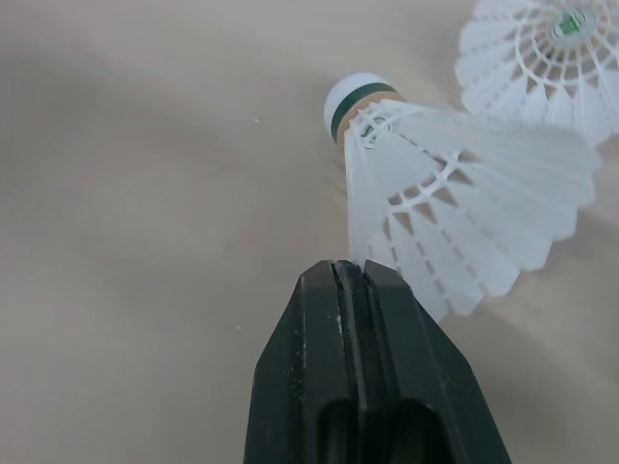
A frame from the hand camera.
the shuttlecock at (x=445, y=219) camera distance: 4.9 inches
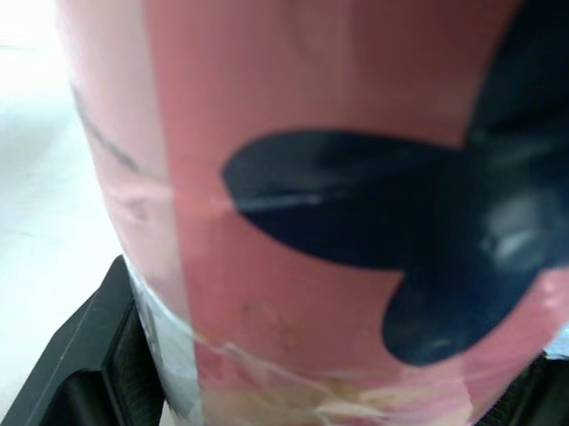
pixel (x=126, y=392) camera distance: 2.5 inches
